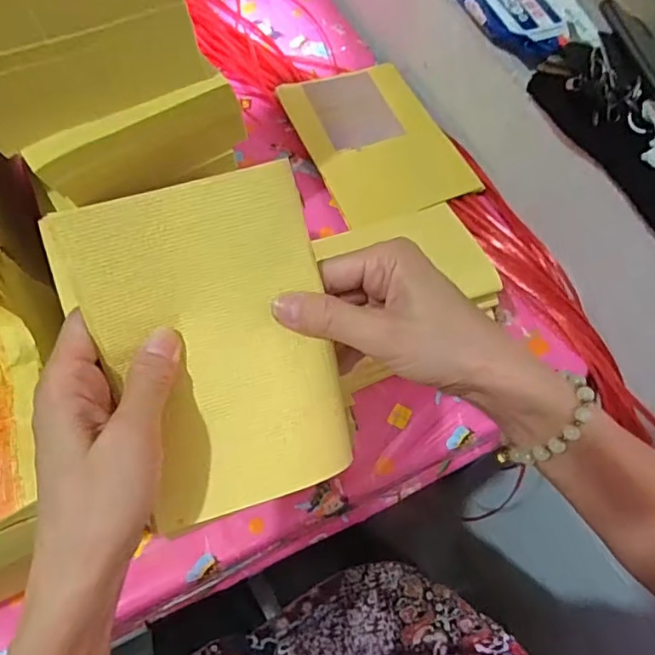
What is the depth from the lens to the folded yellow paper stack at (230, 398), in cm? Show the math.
Edges: (158, 189), (242, 510)
Actual size across the view ≈ 16.4 cm
Apparent size = √((242 - 158)² + (510 - 189)²) = 332 px
Focal length ≈ 540 px
Depth = focal length × actual size / apparent size = 540 × 16.4 / 332 = 26.7 cm
